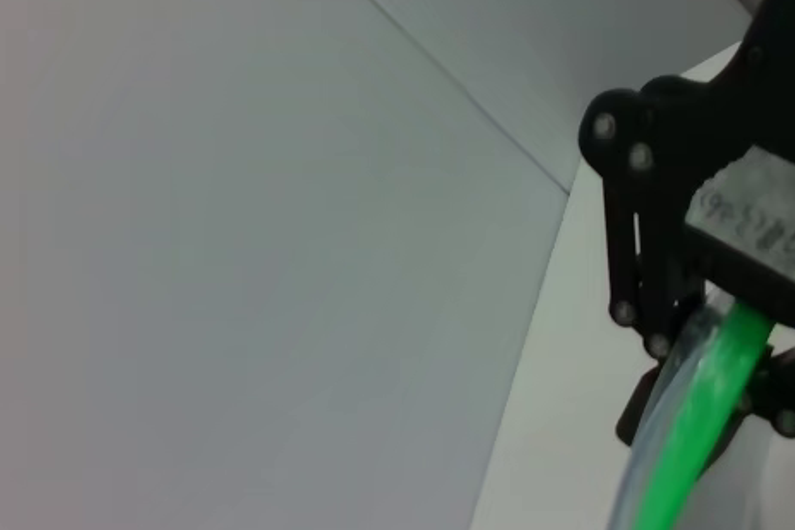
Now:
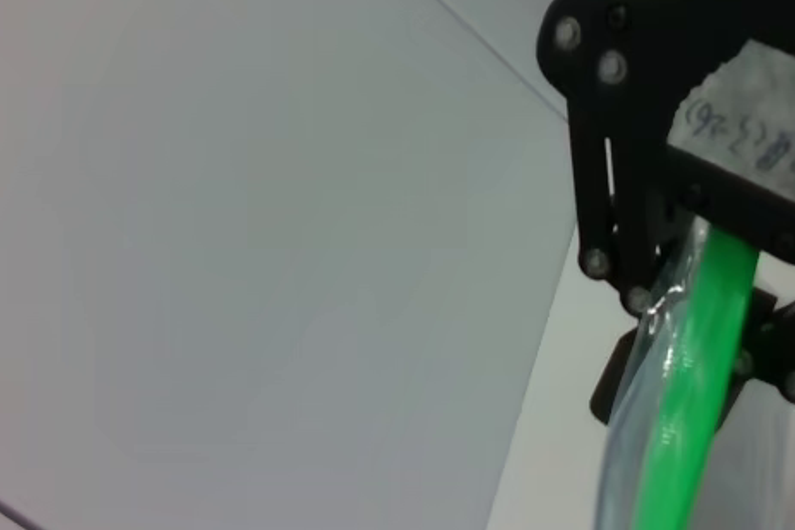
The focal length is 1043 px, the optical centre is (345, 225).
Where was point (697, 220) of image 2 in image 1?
[707, 283]
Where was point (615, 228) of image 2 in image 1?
[640, 284]
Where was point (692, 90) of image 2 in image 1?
[706, 181]
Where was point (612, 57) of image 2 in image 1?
[641, 148]
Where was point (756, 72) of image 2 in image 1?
[758, 171]
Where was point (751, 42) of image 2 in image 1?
[754, 147]
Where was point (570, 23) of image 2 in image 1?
[607, 118]
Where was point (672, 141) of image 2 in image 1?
[689, 220]
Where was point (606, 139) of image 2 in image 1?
[635, 214]
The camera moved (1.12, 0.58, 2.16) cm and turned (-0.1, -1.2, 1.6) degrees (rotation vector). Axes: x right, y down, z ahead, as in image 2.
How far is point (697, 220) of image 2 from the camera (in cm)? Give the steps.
Match in image 1: (707, 283)
Lens distortion: small
With the camera's turn undone = (707, 283) rotated by (0.1, 1.2, -1.6) degrees = (733, 271)
Shift in y = 271 - 220 = 51 px
Pixels from centre = 271 - 225 = 46 px
Depth = (focal length * move down - pixels from centre * move ahead) / shift = (1043 * 0.58 - 46 * 2.16) / 51 = (604.94 - 99.36) / 51 = 505.58 / 51 = 9.9 cm
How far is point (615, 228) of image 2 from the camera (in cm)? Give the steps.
Match in image 1: (640, 284)
Lens distortion: small
With the camera's turn undone = (640, 284) rotated by (0.1, 1.2, -1.6) degrees = (665, 274)
Shift in x = 665 - 615 = 50 px
Pixels from centre = 665 - 345 = 320 px
Depth = (focal length * move right - pixels from centre * move ahead) / shift = (1043 * 1.12 - 320 * 2.16) / 50 = (1168.16 - 691.2) / 50 = 476.96 / 50 = 9.5 cm
